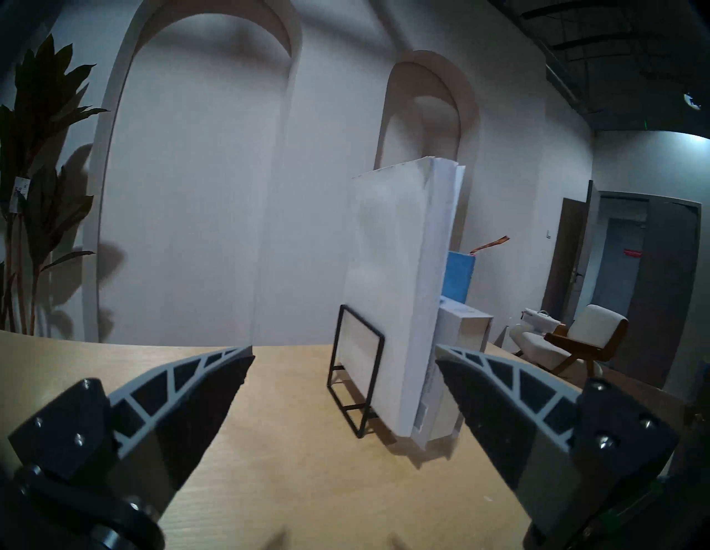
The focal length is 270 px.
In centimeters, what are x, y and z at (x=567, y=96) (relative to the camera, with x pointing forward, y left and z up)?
(253.5, -256.5, 206.6)

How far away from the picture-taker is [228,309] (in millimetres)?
1426

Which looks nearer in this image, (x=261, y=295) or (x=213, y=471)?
(x=213, y=471)

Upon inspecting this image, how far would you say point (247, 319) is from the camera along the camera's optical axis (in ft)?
4.864

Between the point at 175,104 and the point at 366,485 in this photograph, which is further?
the point at 175,104

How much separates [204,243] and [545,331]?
8.752 feet

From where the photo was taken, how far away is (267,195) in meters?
1.401

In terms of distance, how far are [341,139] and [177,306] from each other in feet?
3.911

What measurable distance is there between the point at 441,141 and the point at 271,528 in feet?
7.056

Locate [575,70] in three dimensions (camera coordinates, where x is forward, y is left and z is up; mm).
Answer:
(2649, -2977, 2647)

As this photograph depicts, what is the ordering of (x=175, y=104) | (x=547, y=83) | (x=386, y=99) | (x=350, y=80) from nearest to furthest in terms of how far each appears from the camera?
(x=175, y=104) → (x=350, y=80) → (x=386, y=99) → (x=547, y=83)

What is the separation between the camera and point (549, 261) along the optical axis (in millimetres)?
2943

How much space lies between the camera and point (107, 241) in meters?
1.114

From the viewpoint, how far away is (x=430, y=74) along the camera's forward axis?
5.589 ft

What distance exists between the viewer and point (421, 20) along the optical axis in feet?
4.538

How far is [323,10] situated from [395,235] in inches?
61.27

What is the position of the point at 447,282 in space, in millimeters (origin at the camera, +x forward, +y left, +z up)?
(319, -119, -11)

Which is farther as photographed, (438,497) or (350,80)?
(350,80)

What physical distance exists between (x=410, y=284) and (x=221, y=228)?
1311 millimetres

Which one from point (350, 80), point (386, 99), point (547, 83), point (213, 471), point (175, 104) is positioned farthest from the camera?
point (547, 83)

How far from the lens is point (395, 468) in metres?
0.276

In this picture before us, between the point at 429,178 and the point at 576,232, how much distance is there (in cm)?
405.8

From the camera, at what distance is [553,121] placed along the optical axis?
2512 millimetres
